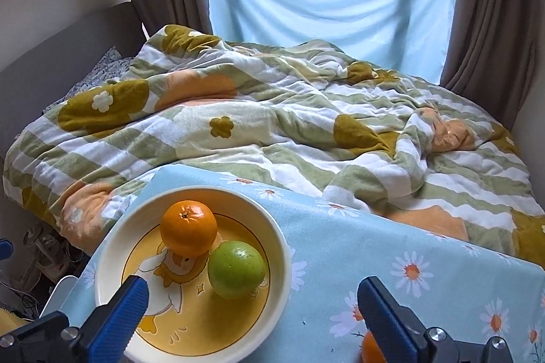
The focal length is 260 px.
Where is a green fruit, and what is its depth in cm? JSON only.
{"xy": [237, 269], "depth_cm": 20.6}
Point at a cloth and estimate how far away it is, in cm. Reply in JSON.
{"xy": [438, 282], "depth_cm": 22.3}
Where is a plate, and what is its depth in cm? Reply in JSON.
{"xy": [280, 290], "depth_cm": 21.1}
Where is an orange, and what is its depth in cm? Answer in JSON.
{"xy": [188, 228], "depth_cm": 23.5}
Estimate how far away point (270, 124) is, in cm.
64.8
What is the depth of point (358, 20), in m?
0.96
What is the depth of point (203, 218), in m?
0.24
